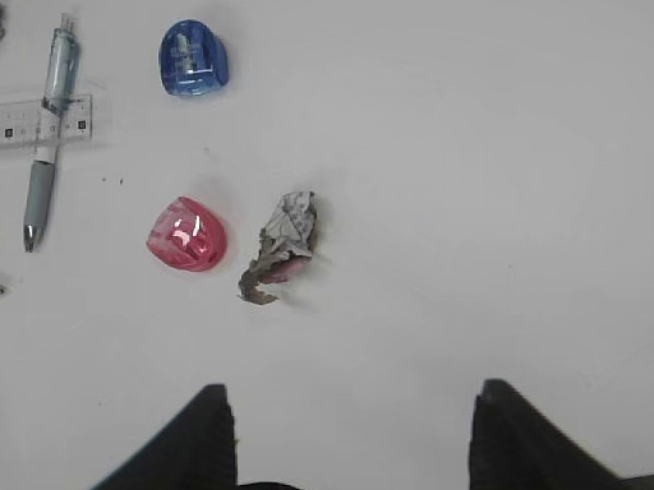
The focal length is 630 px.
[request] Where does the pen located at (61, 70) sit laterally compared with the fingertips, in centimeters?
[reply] 16.9 centimeters left
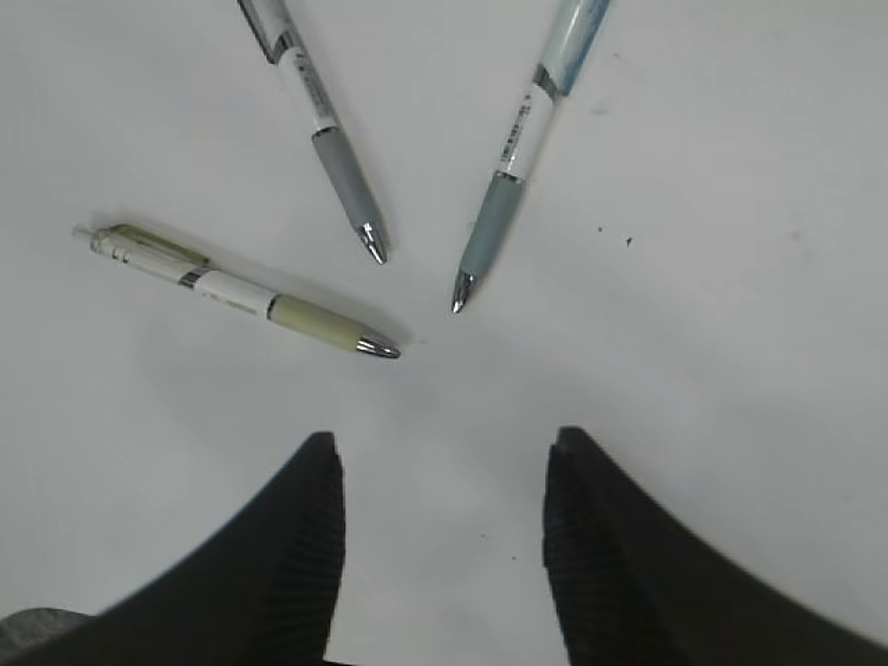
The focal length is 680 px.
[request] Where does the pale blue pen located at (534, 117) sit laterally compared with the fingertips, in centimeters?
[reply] 3.7 centimeters right
